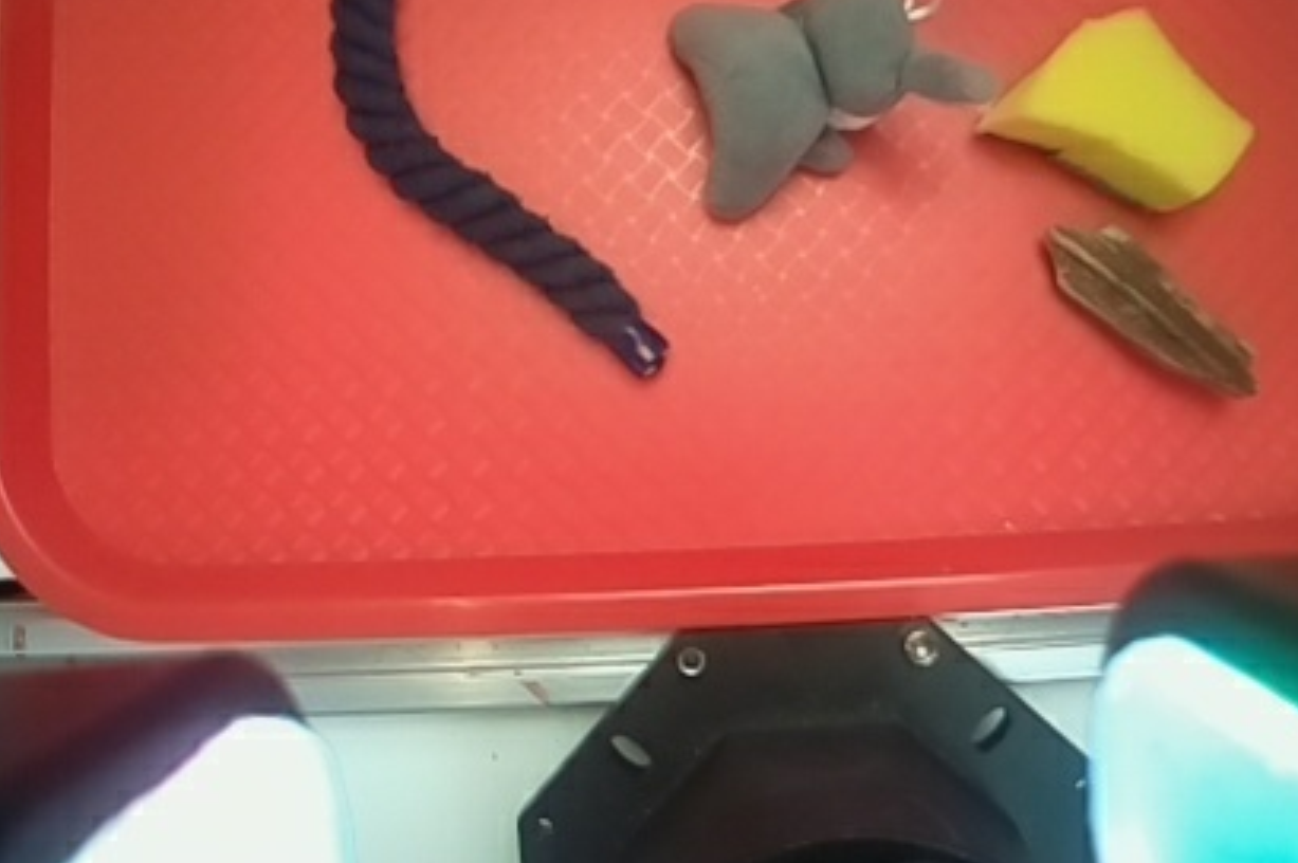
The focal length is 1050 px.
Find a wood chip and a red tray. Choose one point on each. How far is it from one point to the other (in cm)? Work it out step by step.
Wood chip: pixel (1105, 271), depth ≈ 28.0 cm
Red tray: pixel (264, 414), depth ≈ 28.5 cm
Gap across the image ≈ 23.2 cm
Depth gap = 28.5 − 28.0 = 0.5 cm
Total distance = √(gap across the image² + depth gap²) = √(23.2² + 0.5²) = 23.2 cm
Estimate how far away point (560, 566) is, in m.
0.281
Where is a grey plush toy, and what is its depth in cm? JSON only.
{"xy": [794, 77], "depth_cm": 26.1}
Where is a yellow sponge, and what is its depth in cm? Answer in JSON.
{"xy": [1112, 103], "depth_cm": 26.8}
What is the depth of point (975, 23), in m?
0.294
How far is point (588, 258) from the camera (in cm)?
27.8
